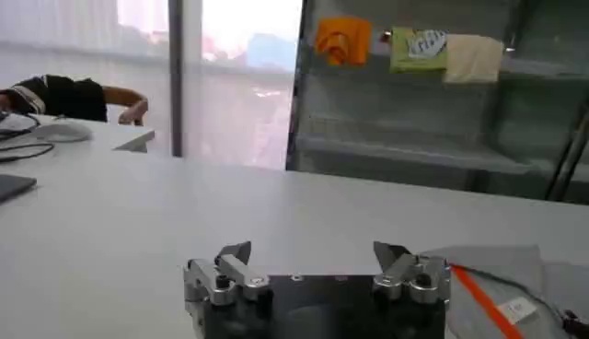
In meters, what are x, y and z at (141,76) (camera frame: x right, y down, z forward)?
(-0.881, -0.549, 1.723)

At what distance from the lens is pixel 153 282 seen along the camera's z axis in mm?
293

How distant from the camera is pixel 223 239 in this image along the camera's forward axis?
1.224 feet

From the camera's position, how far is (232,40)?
161.1 centimetres

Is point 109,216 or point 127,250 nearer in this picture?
point 127,250

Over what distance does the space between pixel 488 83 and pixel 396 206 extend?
0.834m

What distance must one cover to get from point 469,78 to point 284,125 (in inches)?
37.45

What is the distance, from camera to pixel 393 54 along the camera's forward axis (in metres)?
1.033

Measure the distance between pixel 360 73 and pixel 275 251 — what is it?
1.237 m

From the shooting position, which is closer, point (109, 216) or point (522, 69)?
point (109, 216)

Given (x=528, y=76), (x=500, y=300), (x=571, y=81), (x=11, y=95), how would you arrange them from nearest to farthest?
(x=500, y=300)
(x=571, y=81)
(x=528, y=76)
(x=11, y=95)

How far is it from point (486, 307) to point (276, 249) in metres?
0.231

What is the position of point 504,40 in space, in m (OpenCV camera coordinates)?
(0.949, -0.603, 1.364)

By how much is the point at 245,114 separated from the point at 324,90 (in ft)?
1.680

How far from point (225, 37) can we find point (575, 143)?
1575mm

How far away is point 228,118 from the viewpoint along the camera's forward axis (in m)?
1.750

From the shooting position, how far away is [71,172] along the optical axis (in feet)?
1.648

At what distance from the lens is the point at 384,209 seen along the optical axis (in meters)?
0.503

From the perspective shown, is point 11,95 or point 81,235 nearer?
point 81,235

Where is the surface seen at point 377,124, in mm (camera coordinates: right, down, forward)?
(405, -238, 1493)

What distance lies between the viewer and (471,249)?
400mm

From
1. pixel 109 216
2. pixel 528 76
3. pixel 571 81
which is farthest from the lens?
pixel 528 76

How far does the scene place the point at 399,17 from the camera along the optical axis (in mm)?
1364
